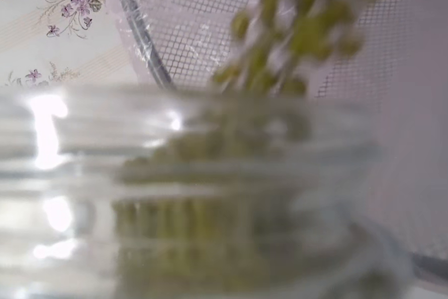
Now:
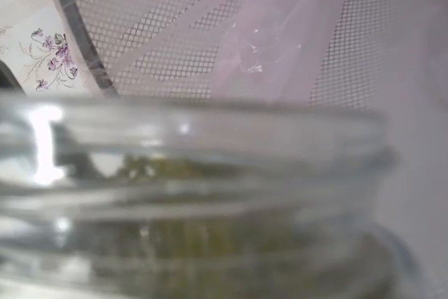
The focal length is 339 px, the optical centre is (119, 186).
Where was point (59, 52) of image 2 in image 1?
[73, 0]
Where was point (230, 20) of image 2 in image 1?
out of view
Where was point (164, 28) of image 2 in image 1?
out of view
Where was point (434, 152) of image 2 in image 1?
out of view
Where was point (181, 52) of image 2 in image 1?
out of view
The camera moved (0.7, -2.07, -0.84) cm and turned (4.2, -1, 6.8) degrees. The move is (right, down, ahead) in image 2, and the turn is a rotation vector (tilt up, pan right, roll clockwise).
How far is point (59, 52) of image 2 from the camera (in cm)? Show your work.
In image 1: (73, 0)
Lens distortion: small, but non-square pixels can throw off triangulation
Depth ≈ 66.5 cm
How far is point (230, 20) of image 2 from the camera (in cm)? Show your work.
In image 1: out of view, so can't triangulate
Depth ≈ 20.4 cm
